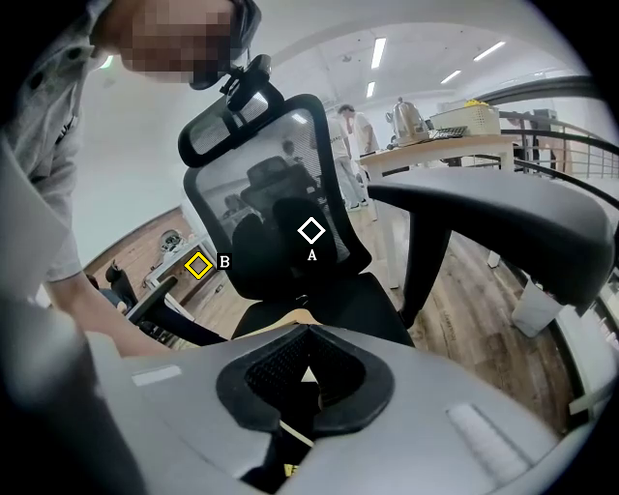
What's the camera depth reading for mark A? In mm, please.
around 400 mm
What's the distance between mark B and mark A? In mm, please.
around 2810 mm
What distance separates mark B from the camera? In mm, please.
around 2309 mm
